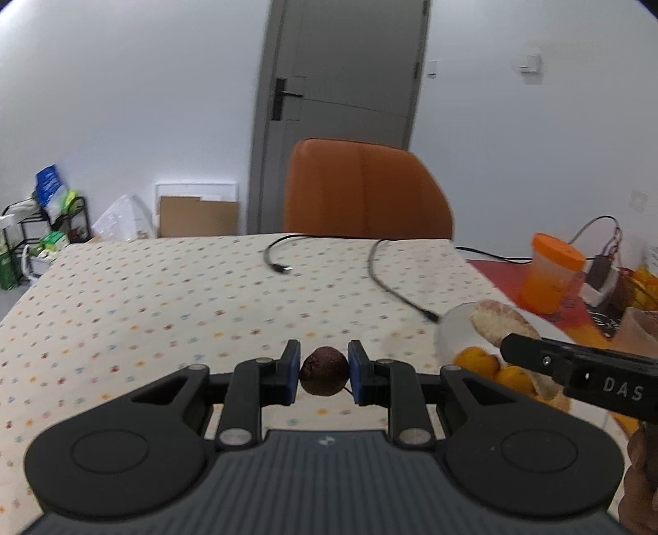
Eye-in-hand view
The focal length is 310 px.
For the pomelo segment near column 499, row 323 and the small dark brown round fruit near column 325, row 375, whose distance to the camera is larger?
the pomelo segment
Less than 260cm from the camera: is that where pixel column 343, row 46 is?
yes
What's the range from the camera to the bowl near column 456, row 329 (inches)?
11.0in
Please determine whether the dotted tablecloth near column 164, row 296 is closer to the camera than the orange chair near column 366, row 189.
yes
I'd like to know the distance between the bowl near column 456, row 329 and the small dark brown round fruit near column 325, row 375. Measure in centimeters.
20.2cm
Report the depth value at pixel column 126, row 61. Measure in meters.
1.025m
